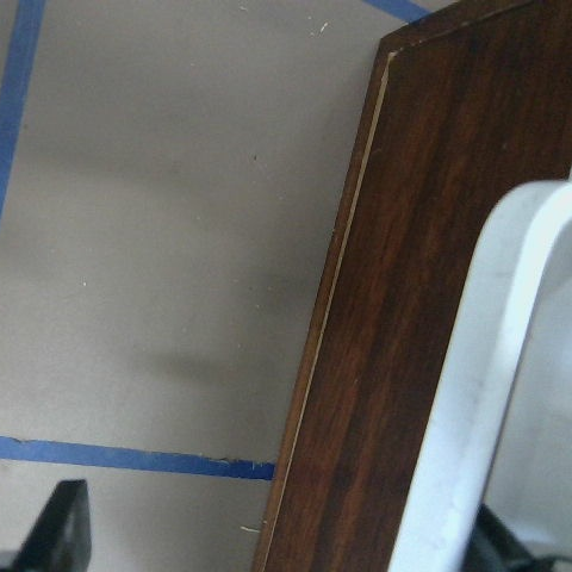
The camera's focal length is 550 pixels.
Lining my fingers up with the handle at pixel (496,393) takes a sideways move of 4.5 centimeters to the right.
